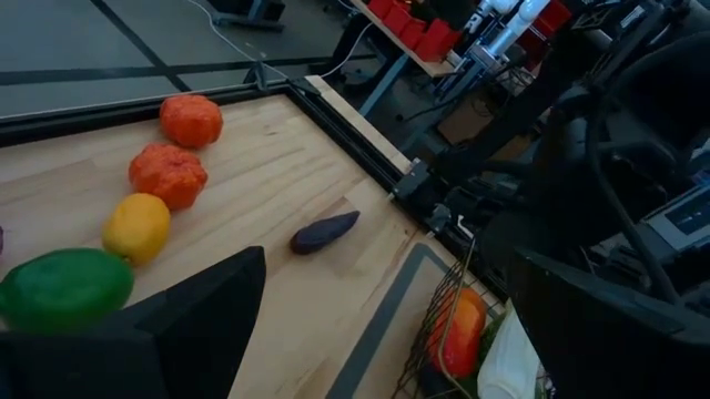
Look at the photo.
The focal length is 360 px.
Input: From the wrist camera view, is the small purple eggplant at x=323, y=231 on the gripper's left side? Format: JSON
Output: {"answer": true}
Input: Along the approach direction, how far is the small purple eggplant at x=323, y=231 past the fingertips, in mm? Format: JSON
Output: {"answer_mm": 365}
